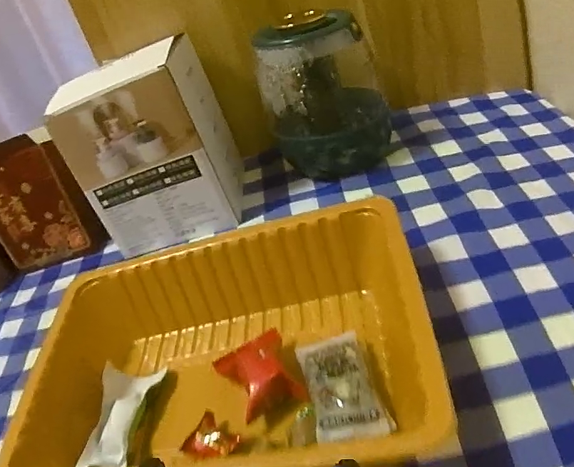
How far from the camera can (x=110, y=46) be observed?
55.7cm

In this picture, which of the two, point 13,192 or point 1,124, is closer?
point 13,192

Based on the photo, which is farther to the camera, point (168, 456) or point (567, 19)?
point (567, 19)

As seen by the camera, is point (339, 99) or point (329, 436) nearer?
point (329, 436)

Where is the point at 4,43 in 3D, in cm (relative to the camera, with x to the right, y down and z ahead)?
(-76.0, -57.0, 128.0)

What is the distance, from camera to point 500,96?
24.74 inches

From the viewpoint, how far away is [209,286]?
0.41m

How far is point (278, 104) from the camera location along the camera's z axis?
1.701 feet

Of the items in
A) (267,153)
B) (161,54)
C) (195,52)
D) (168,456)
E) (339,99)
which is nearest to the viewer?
(168,456)

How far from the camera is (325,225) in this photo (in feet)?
1.28

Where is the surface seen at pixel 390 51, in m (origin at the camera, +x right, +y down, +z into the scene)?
(0.123, -0.221, 0.606)

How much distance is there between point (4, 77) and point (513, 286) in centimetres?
143.9

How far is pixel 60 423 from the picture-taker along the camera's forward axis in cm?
32.9

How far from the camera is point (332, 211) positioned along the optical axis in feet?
1.29

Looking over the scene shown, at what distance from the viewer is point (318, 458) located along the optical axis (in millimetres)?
230

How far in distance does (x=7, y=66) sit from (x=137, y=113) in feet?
3.72

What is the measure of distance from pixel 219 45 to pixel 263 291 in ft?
1.02

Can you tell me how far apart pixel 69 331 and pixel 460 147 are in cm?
42.4

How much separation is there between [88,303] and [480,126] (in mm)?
453

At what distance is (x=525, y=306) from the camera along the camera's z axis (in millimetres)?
350

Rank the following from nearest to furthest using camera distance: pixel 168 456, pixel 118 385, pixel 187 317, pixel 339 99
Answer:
pixel 168 456 < pixel 118 385 < pixel 187 317 < pixel 339 99

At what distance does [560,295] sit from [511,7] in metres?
0.41

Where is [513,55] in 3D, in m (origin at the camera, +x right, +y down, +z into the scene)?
(0.288, -0.239, 0.617)
